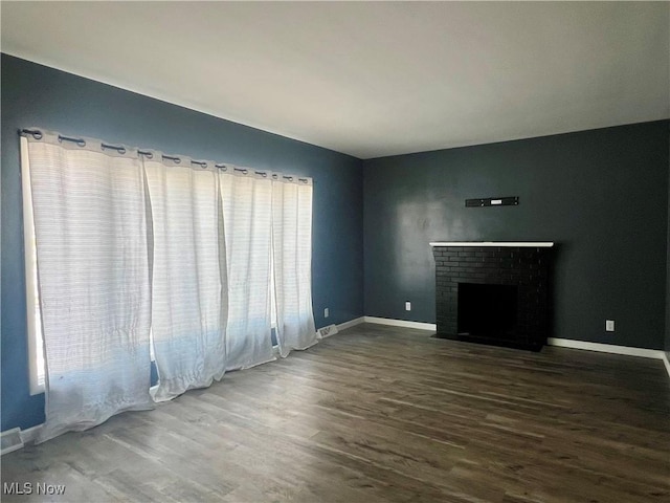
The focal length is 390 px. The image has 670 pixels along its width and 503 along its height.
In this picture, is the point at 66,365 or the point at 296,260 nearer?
the point at 66,365

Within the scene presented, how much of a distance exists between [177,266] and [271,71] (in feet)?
5.91

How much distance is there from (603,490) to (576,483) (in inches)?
4.7

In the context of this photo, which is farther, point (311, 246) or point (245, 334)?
point (311, 246)

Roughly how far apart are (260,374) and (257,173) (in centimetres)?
207

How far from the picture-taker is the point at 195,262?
11.6ft

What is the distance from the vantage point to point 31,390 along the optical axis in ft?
8.60

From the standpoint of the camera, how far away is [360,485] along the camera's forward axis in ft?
6.84

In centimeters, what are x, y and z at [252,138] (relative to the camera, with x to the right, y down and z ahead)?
(-89, -122, 422)

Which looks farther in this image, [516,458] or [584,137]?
[584,137]

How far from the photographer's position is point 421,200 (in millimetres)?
5637

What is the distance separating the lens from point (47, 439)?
260 centimetres

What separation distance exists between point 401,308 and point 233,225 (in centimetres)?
300

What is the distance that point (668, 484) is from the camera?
80.5 inches

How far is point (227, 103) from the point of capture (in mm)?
3455

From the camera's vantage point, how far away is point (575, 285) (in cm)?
458

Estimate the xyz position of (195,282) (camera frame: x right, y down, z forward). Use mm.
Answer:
(-1263, 279, 3523)

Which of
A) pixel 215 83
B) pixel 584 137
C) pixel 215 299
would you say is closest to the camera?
pixel 215 83

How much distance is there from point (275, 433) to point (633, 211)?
14.3 feet

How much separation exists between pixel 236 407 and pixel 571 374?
310 centimetres

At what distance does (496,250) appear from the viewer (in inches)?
191

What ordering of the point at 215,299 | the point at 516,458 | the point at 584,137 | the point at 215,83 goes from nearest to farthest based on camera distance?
1. the point at 516,458
2. the point at 215,83
3. the point at 215,299
4. the point at 584,137

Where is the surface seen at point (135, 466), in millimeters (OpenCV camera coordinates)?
(-1174, 1266, 2295)
